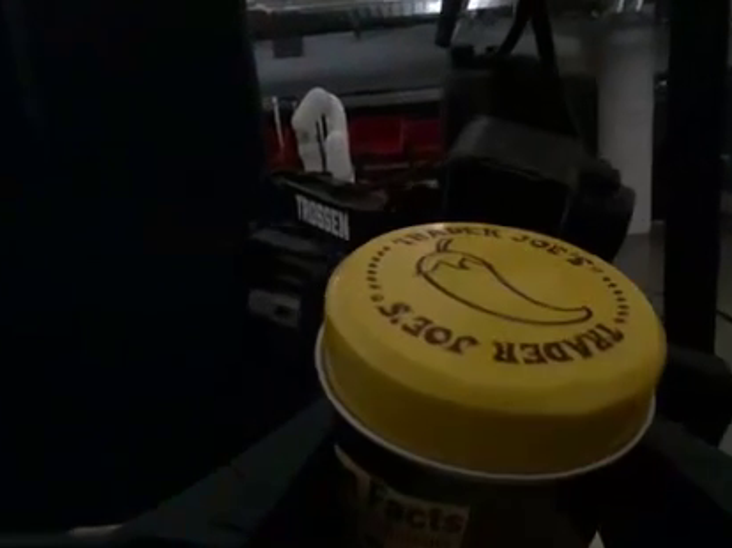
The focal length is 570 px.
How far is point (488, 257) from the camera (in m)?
0.09
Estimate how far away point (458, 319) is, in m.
0.07
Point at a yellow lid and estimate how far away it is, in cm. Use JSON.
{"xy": [492, 347], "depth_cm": 7.0}
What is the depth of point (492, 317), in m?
0.07
